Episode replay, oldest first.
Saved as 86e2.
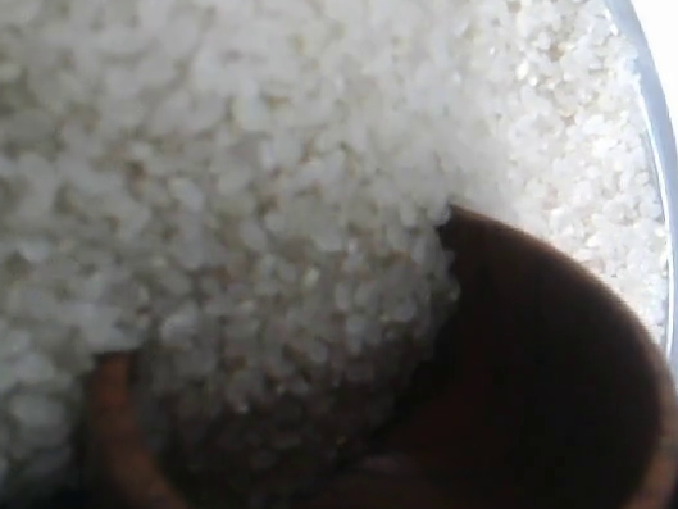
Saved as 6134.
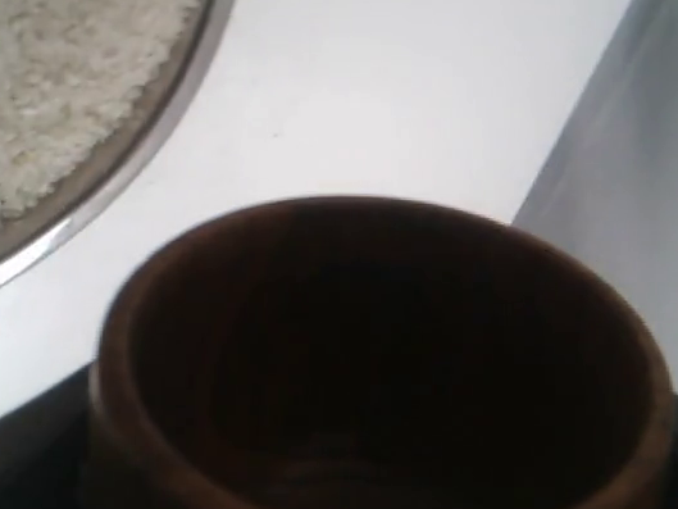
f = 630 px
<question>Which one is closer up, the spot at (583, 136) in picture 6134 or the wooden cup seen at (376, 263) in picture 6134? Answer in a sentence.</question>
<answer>When the spot at (583, 136) in picture 6134 and the wooden cup seen at (376, 263) in picture 6134 are compared by distance to the camera, the closer is the wooden cup seen at (376, 263) in picture 6134.</answer>
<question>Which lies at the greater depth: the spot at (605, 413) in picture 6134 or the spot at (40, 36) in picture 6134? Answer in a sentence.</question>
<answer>Of the spot at (605, 413) in picture 6134 and the spot at (40, 36) in picture 6134, the camera is farther from the spot at (40, 36) in picture 6134.</answer>
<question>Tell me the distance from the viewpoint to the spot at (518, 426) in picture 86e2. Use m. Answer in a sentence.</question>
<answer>The distance between the camera and the spot at (518, 426) in picture 86e2 comes out to 0.108 m.</answer>
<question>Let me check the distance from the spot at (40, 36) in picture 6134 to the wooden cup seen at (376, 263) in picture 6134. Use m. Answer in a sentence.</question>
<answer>The distance of the spot at (40, 36) in picture 6134 from the wooden cup seen at (376, 263) in picture 6134 is about 0.121 m.</answer>
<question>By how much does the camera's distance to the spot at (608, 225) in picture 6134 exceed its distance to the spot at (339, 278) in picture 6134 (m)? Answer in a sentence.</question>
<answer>The depth of the spot at (608, 225) in picture 6134 exceeds that of the spot at (339, 278) in picture 6134 by 0.459 m.</answer>
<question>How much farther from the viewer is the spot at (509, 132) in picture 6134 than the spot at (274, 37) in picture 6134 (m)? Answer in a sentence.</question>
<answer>How much farther the spot at (509, 132) in picture 6134 is than the spot at (274, 37) in picture 6134 from the camera: 0.172 m.</answer>
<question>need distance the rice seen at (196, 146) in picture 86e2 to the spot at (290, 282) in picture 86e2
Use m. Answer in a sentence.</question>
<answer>Measured point to point, the rice seen at (196, 146) in picture 86e2 and the spot at (290, 282) in picture 86e2 are 0.024 m apart.</answer>
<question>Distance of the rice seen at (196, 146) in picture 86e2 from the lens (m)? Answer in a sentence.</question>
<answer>The distance between the camera and the rice seen at (196, 146) in picture 86e2 comes out to 0.083 m.</answer>
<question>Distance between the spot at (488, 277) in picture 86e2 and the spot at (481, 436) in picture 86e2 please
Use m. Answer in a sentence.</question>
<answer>The Euclidean distance from the spot at (488, 277) in picture 86e2 to the spot at (481, 436) in picture 86e2 measures 0.028 m.</answer>
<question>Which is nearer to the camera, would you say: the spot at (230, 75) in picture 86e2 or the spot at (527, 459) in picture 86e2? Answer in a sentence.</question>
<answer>Of the spot at (230, 75) in picture 86e2 and the spot at (527, 459) in picture 86e2, the one in front from the camera's view is the spot at (230, 75) in picture 86e2.</answer>
